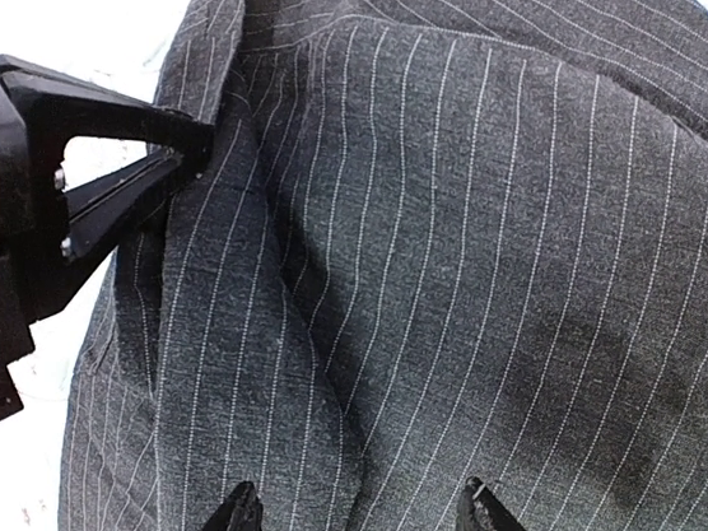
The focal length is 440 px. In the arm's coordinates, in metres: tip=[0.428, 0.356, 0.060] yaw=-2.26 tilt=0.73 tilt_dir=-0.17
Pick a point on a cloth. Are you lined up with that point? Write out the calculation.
Cloth: pixel (459, 254)
Going straight down, the gripper lands at: (415, 456)
Offset right in the image ≈ 0.018 m
Offset up in the image ≈ 0.064 m
Image right, in the arm's axes = (cos(yaw), sin(yaw)) = (cos(-2.26), sin(-2.26)) = (-0.636, -0.772)
Image up, in the arm's axes = (-sin(yaw), cos(yaw)) = (0.772, -0.636)
Move = offset right * image right + offset up * image up = 0.018 * (-0.636, -0.772) + 0.064 * (0.772, -0.636) = (0.038, -0.055) m
Goal = tip + move = (0.428, 0.356) + (0.038, -0.055) = (0.466, 0.301) m
Distance to move = sqrt(0.038^2 + (-0.055)^2) = 0.067 m
Lined up (within 0.02 m)? 0.067 >= 0.02, so no
